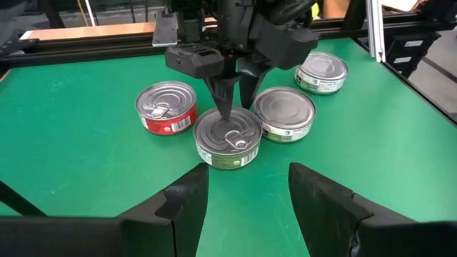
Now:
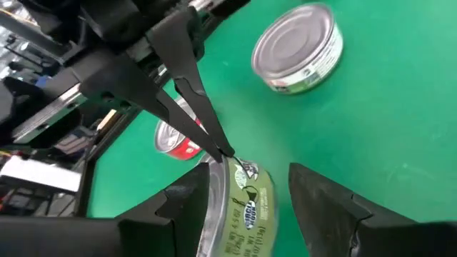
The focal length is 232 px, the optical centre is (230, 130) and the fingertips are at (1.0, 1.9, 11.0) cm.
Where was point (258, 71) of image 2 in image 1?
[257, 109]
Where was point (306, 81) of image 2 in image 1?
[283, 137]
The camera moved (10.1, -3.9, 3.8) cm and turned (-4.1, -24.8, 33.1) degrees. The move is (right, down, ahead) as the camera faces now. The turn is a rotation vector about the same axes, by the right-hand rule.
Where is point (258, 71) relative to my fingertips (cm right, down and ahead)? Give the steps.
Match in image 1: (257, 109)
Lens distortion: small
Corrected for the turn = (257, 109) rotated by (4.1, 24.8, -33.1) degrees = (341, 44)
Shift in x = 341 - 258 = 83 px
Pixels from centre = 341 - 230 = 111 px
Depth = (focal length * move right - pixels from centre * move ahead) / shift = (232 * 10.1 - 111 * 3.8) / 83 = (2343.2 - 421.8) / 83 = 1921.4 / 83 = 23.1 cm
Right of the camera = (x - centre x) * depth / focal length = (258 - 230) * 23.1 / 232 = 2.8 cm
Down from the camera = (y - centre y) * depth / focal length = (71 - 130) * 23.1 / 232 = -5.9 cm
Offset = (right, down, depth) - fingertips = (2.8, -5.9, 23.1) - (1.0, 1.9, 11.0) = (1.8, -7.8, 12.1) cm
Between the fingers? no
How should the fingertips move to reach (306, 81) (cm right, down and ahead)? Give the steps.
Match in image 1: (283, 137)
Lens distortion: small
Corrected for the turn = (283, 137) rotated by (4.1, 24.8, -33.1) degrees = (391, 51)
Shift in x = 391 - 306 = 85 px
Pixels from centre = 391 - 230 = 161 px
Depth = (focal length * move right - pixels from centre * move ahead) / shift = (232 * 10.1 - 161 * 3.8) / 85 = (2343.2 - 611.8) / 85 = 1731.4 / 85 = 20.4 cm
Right of the camera = (x - centre x) * depth / focal length = (306 - 230) * 20.4 / 232 = 6.7 cm
Down from the camera = (y - centre y) * depth / focal length = (81 - 130) * 20.4 / 232 = -4.3 cm
Offset = (right, down, depth) - fingertips = (6.7, -4.3, 20.4) - (1.0, 1.9, 11.0) = (5.7, -6.2, 9.4) cm
Between the fingers? no
